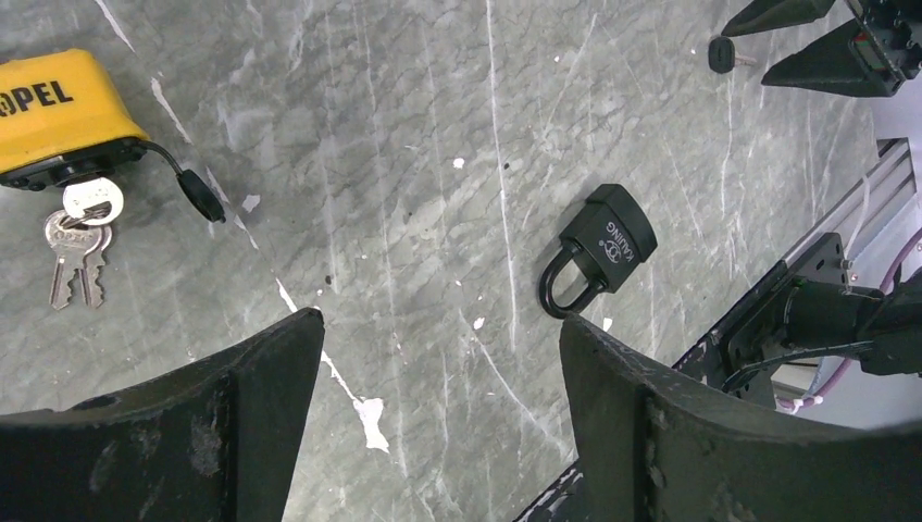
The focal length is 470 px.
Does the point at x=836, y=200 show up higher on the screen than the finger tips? yes
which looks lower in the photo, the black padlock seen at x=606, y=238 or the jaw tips the jaw tips
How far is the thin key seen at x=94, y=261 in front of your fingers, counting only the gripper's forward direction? 4.0 centimeters
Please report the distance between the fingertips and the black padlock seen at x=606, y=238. 17.7 centimeters
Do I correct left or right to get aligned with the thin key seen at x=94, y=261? left
